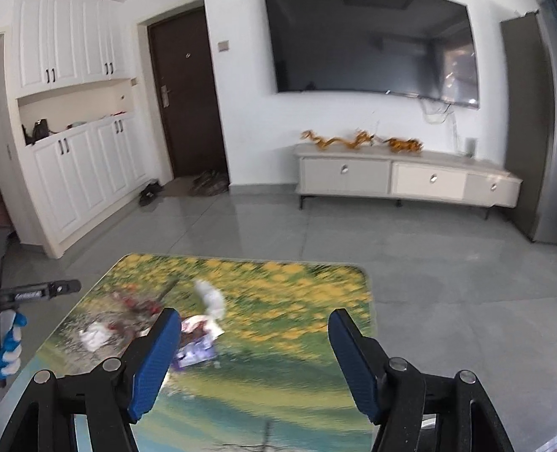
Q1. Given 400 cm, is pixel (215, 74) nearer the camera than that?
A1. Yes.

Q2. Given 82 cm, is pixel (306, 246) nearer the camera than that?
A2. No.

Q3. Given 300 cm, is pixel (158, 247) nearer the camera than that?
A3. Yes.

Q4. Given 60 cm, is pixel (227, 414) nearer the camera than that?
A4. Yes.

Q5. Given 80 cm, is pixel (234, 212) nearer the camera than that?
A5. No.

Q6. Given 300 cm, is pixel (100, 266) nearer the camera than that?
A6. Yes.

